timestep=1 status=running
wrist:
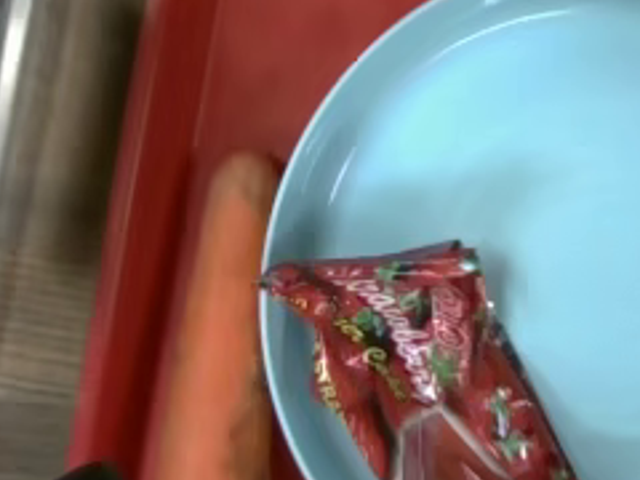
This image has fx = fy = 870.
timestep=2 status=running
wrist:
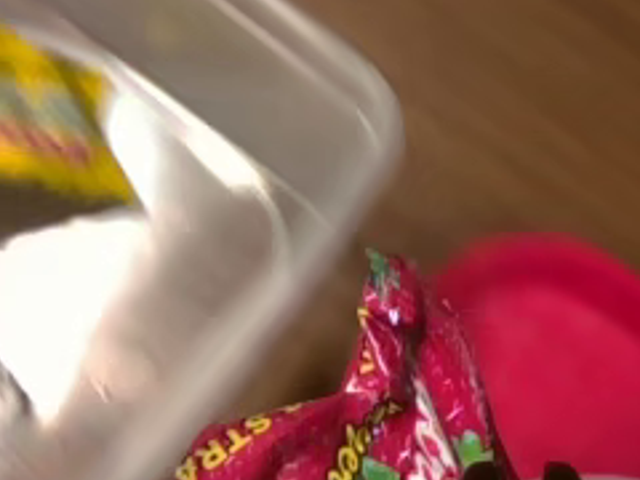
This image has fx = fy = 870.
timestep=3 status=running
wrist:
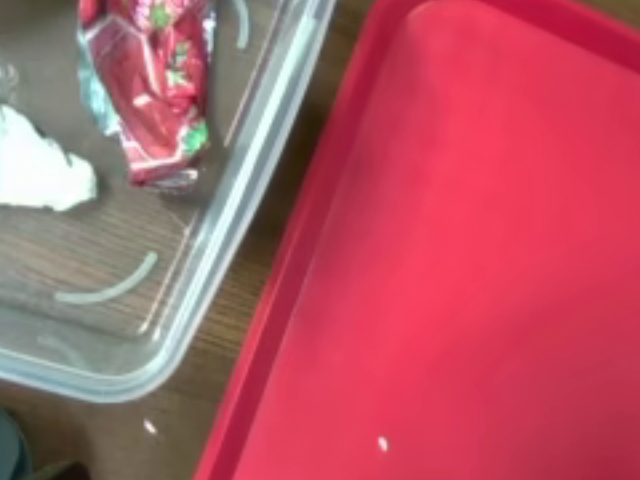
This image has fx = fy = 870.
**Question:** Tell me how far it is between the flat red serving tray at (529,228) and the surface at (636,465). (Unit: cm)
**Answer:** 12.1 centimeters

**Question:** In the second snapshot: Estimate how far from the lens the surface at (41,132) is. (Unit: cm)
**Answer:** 28.9 centimeters

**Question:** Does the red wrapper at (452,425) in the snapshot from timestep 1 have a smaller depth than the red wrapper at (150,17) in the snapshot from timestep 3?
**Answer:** Yes

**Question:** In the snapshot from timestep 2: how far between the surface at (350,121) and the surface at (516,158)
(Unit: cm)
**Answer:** 11.2 centimeters

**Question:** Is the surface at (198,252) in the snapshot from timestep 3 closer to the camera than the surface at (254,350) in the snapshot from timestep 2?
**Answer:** No

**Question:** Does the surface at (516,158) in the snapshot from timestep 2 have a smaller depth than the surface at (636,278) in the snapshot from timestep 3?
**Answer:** Yes

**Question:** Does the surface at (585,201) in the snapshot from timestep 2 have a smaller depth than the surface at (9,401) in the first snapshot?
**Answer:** No

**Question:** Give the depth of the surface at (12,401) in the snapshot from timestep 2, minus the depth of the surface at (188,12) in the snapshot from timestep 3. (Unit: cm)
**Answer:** -5.8 centimeters

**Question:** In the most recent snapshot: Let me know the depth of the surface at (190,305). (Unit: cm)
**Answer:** 27.6 centimeters

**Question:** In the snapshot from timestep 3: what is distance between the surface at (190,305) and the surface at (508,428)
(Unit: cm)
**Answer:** 16.7 centimeters

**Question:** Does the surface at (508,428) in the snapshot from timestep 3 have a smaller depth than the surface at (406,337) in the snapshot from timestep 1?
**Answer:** No

